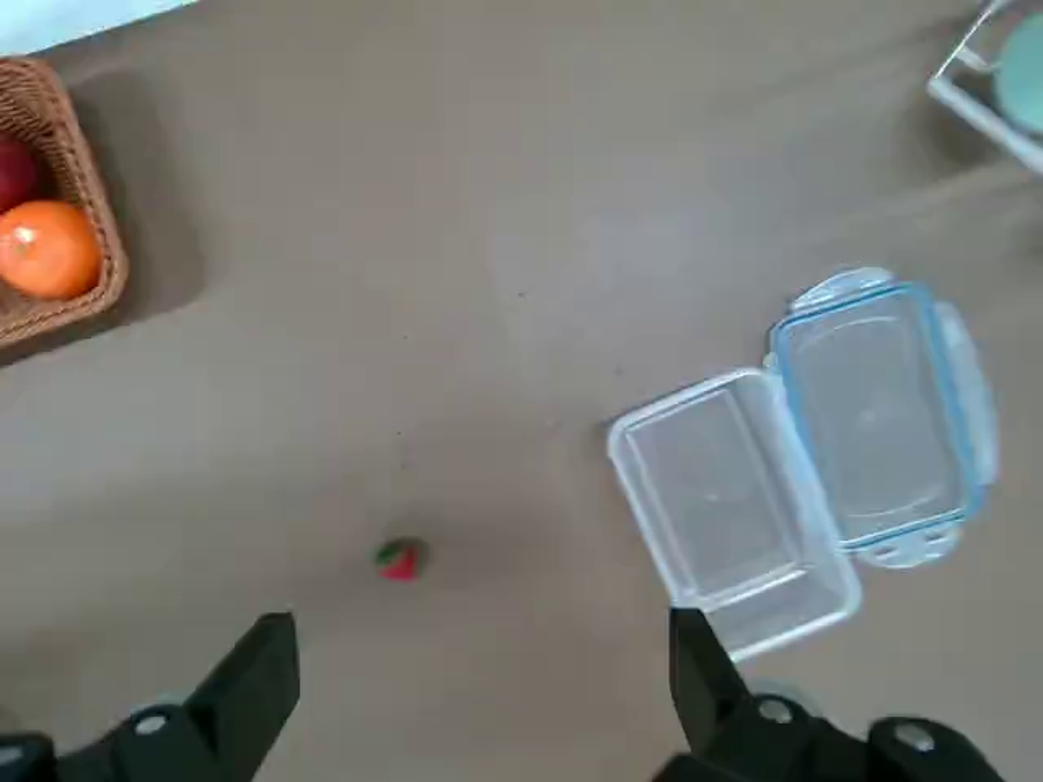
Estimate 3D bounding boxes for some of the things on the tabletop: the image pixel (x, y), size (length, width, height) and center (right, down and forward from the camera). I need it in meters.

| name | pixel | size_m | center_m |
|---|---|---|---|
| small red strawberry | [400, 559] | [0.034, 0.033, 0.015] | [-0.106, 0.145, 0.534] |

